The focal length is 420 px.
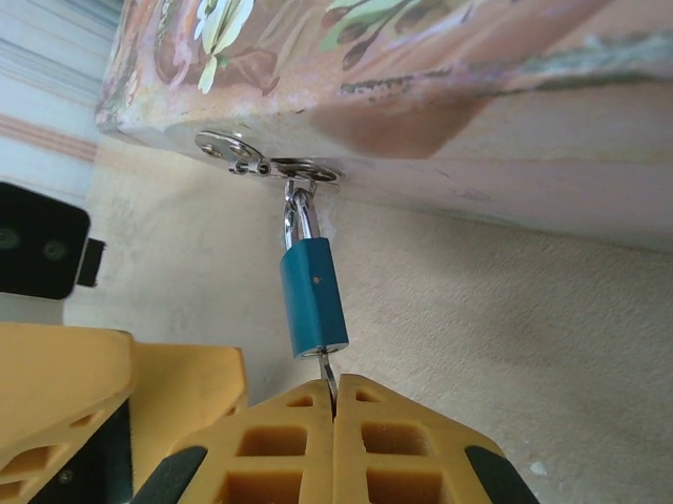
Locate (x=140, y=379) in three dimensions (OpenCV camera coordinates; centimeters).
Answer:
(-7.4, 5.0, 15.7)

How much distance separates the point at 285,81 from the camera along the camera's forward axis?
0.063m

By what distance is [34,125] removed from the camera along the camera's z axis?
0.606 m

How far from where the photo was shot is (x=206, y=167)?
292 millimetres

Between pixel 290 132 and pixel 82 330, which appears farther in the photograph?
pixel 82 330

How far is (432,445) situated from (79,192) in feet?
2.360

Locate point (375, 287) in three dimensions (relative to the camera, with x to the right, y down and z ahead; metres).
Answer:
(0.016, 0.014, 0.154)

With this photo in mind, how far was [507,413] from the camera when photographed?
110 millimetres

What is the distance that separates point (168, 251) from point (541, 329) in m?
0.273

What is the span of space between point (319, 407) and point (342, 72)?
2.27 inches

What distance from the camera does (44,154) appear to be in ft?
2.013

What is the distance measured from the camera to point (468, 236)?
130mm

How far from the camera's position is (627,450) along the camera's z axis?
0.296 ft

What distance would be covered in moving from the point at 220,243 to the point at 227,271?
2.3cm

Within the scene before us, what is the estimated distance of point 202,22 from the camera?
0.324ft

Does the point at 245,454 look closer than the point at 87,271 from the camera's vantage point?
Yes

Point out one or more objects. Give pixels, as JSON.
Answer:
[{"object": "key", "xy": [328, 370]}]
